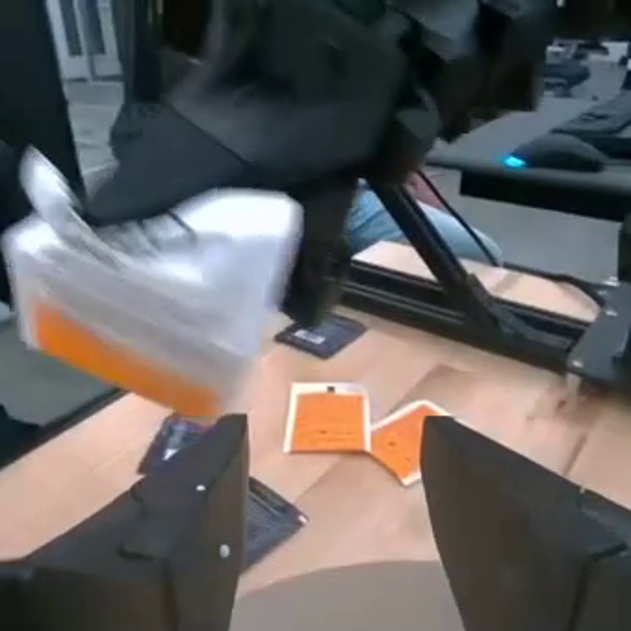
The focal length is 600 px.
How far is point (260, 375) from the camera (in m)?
0.543
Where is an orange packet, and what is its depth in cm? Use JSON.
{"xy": [325, 405], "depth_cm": 49.4}
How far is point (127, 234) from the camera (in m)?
0.136
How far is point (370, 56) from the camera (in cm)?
14.3
